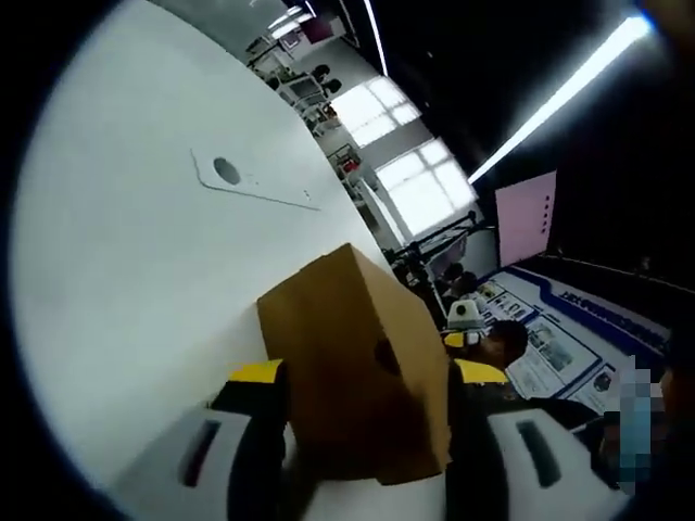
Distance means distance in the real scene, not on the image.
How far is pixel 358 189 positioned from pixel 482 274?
12.061 ft

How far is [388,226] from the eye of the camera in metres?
2.224

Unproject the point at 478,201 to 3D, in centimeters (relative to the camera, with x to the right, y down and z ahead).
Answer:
(259.6, -138.6, 453.8)

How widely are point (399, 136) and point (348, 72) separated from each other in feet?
7.766

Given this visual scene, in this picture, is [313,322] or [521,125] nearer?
[313,322]

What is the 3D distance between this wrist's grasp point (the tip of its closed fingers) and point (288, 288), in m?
0.059

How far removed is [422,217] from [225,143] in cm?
485.8

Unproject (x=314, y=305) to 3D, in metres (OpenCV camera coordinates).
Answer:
(-0.028, 0.025, 0.128)

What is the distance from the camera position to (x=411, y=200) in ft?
15.629

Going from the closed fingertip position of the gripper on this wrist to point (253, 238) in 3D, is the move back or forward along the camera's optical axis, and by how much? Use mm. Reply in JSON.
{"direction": "forward", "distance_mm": 74}

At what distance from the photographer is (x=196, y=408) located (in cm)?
7.4

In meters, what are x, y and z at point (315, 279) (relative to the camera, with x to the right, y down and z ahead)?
(-0.028, 0.010, 0.132)

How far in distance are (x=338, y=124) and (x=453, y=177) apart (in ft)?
8.980

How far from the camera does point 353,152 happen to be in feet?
14.813

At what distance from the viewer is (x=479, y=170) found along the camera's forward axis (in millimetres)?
3443

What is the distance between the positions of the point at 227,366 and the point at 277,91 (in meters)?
2.826

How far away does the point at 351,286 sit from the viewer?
121mm

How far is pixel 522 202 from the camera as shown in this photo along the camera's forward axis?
78.9 centimetres

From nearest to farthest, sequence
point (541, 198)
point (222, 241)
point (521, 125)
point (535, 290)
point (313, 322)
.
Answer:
point (313, 322) → point (222, 241) → point (541, 198) → point (521, 125) → point (535, 290)

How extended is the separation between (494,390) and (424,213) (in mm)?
4980

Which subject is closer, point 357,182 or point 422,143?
point 357,182

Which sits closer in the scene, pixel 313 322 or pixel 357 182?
pixel 313 322

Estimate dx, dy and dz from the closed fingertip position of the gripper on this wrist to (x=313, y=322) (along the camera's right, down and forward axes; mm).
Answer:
(-26, -16, 2)

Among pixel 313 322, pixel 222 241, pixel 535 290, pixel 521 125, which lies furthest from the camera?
pixel 535 290

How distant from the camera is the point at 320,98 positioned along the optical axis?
2485mm

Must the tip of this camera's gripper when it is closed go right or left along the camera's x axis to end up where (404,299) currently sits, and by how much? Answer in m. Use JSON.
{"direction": "right", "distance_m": 0.042}

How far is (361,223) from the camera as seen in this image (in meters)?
0.782
